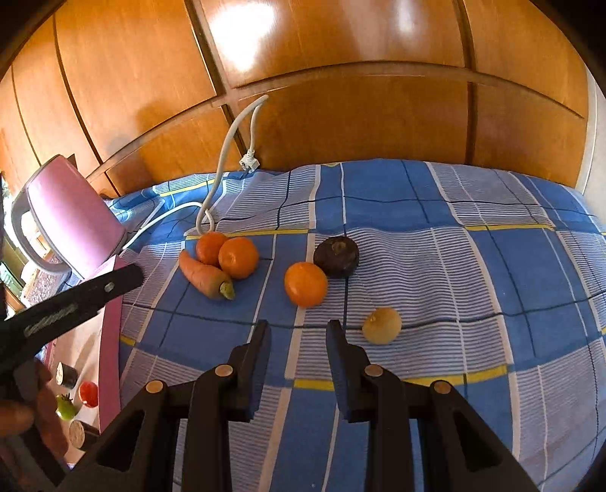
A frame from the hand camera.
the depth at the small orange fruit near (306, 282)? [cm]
~18.0 cm
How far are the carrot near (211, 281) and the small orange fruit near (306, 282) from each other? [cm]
~8.9 cm
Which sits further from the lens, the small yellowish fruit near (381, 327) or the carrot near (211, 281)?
the carrot
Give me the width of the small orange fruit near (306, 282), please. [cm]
~3.5 cm
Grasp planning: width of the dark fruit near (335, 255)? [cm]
~4.0 cm
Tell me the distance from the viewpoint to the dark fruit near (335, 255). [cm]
~19.6 cm
